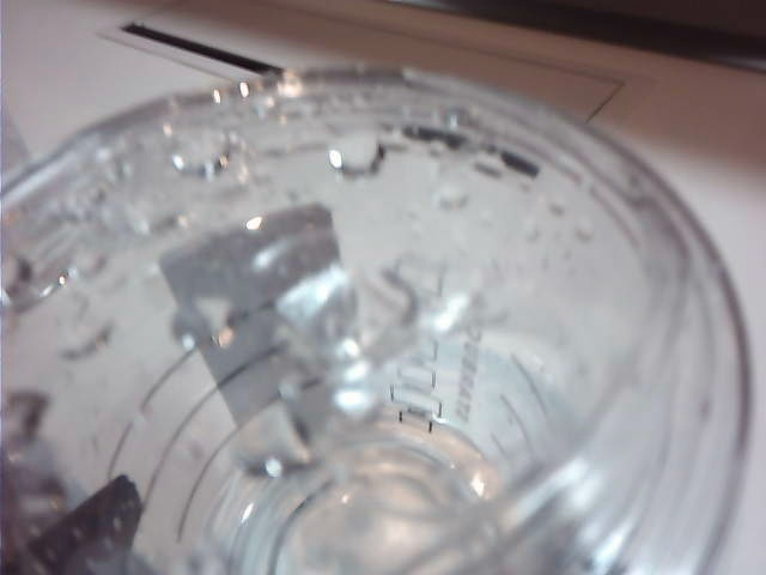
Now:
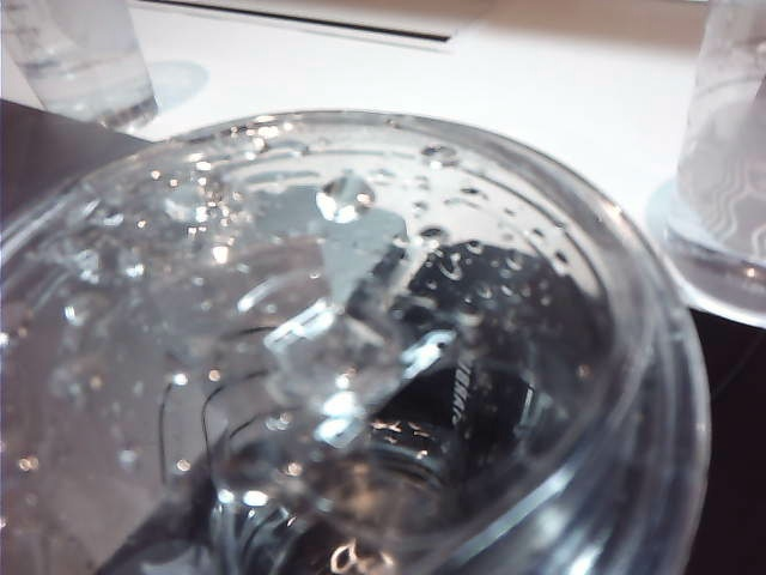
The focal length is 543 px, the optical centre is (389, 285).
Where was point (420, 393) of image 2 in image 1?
out of view
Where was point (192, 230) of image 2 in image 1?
out of view
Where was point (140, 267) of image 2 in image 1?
out of view
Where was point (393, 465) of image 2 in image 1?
moved
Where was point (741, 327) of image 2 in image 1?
out of view
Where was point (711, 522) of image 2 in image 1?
out of view
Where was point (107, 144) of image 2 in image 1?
out of view
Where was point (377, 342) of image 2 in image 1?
out of view
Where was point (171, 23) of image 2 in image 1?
[152, 79]
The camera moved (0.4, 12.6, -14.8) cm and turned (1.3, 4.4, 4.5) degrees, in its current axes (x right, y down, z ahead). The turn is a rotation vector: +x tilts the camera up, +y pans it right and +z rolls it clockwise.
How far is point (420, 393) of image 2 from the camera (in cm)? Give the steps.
In image 1: out of view, so can't triangulate
Estimated depth ≈ 18.1 cm
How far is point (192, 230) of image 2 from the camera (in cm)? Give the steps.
In image 1: out of view, so can't triangulate
Estimated depth ≈ 23.3 cm
